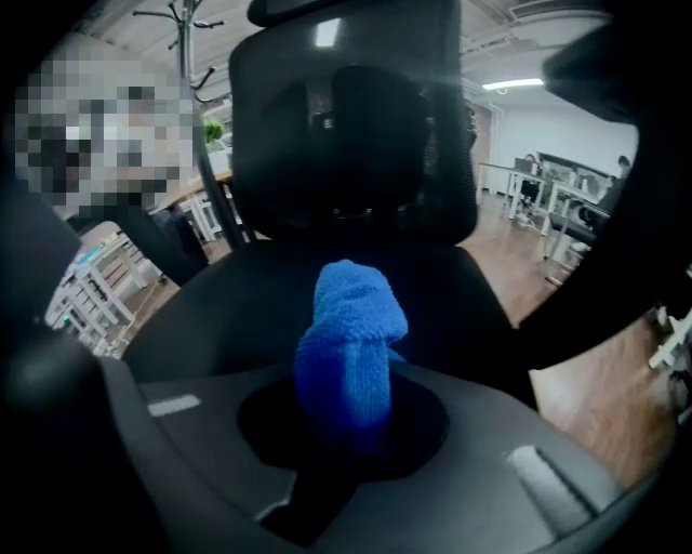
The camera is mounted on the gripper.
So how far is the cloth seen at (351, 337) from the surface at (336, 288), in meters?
0.029 m
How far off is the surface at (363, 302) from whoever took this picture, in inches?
3.0 in
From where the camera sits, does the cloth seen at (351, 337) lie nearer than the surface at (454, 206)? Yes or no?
yes
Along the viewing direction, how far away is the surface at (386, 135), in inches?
7.6 in
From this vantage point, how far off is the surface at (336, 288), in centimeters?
8.6 cm
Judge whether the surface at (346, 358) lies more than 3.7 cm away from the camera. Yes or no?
yes
